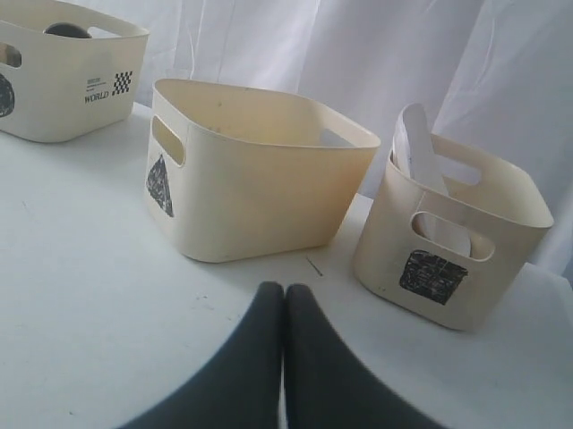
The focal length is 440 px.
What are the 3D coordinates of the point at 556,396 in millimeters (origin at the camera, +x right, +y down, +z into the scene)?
(262, 193, 430)

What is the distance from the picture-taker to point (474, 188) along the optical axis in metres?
0.665

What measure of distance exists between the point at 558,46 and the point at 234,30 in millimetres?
530

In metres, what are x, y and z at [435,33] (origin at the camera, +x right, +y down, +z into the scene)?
(0.240, -0.262, 0.710)

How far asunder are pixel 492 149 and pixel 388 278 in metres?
0.379

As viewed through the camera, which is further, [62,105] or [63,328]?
[62,105]

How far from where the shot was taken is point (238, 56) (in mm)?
824

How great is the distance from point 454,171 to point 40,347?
59.8 cm

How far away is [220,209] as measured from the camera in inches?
17.48

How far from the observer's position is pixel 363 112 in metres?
0.782

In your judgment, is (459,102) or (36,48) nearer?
(36,48)

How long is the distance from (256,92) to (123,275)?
30.8 cm

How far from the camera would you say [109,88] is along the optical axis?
65.3cm

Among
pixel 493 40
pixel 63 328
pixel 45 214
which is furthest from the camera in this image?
pixel 493 40

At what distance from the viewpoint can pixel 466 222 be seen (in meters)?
0.434

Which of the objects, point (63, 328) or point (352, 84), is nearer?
point (63, 328)

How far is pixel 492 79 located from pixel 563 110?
11.9 cm

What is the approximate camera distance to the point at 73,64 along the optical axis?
0.557m

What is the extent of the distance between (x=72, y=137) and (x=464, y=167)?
589mm

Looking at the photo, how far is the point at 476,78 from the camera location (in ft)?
2.366

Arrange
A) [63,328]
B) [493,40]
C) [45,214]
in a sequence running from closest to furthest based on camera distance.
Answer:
[63,328] < [45,214] < [493,40]

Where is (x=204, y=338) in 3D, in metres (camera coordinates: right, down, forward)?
(-0.068, 0.120, 0.375)

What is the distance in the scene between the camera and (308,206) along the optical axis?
50.5 cm
